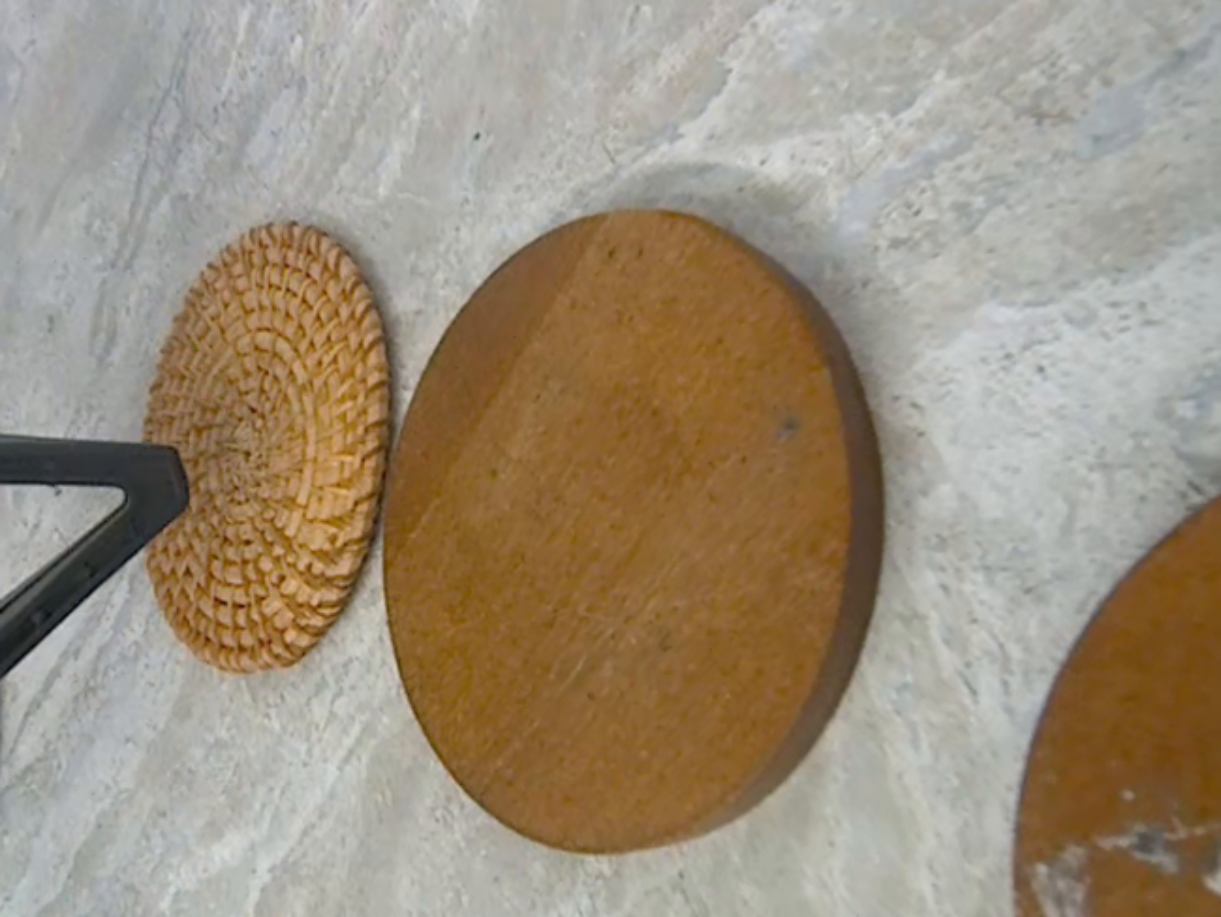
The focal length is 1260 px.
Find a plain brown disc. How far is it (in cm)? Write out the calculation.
Position in the image: (632, 472)
Endpoints: (632, 213), (632, 848)
Apparent size = 848 - 213 = 635 px
Actual size ≈ 10.6 cm
Distance = focal length · actual size / apparent size = 1260 · 10.6 / 635 = 21.0 cm
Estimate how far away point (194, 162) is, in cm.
36.4
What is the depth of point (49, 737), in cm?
40.0
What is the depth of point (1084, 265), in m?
0.18
